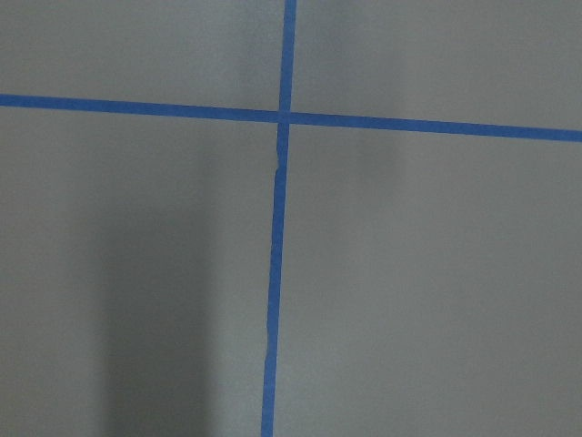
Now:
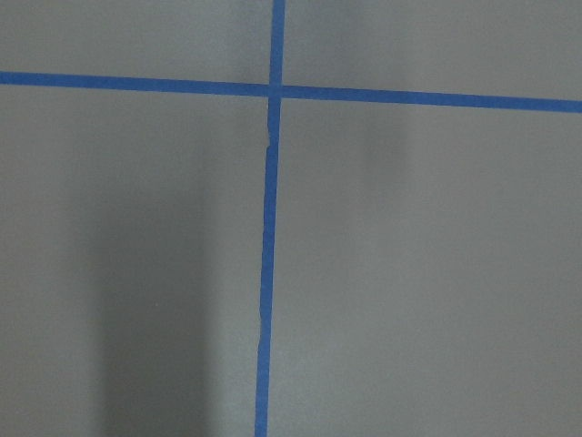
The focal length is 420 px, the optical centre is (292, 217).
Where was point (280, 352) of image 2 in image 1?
[286, 366]
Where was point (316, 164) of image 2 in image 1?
[321, 186]
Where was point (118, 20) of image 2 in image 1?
[137, 49]
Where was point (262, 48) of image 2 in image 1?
[272, 77]
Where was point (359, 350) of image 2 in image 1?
[361, 364]
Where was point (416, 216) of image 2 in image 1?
[416, 236]
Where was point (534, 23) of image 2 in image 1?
[526, 57]
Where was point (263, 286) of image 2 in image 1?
[270, 301]
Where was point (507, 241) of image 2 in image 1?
[502, 261]
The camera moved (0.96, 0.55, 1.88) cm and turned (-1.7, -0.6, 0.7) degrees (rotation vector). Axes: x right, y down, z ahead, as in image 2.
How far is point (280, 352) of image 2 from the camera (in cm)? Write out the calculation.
Same point in image 1: (286, 366)
Lens distortion: small
With the camera's turn undone = (286, 366) rotated by (1.7, 0.6, -0.7) degrees = (292, 352)
Parallax in x = 292 − 280 = 12 px
Pixels from centre = 292 − 292 = 0 px
Depth = (focal length × move right − pixels from centre × move ahead) / parallax = (420 × 0.96 − 0 × 1.88) / 12 = (403.2 − 0) / 12 = 403.2 / 12 = 33.6 cm
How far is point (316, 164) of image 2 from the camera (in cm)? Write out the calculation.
Same point in image 1: (321, 186)
Lens distortion: small
With the camera's turn undone = (321, 186) rotated by (1.7, 0.6, -0.7) degrees = (325, 173)
Parallax in x = 325 − 316 = 9 px, too small to triangulate
Depth by eye ≈ 34.3 cm
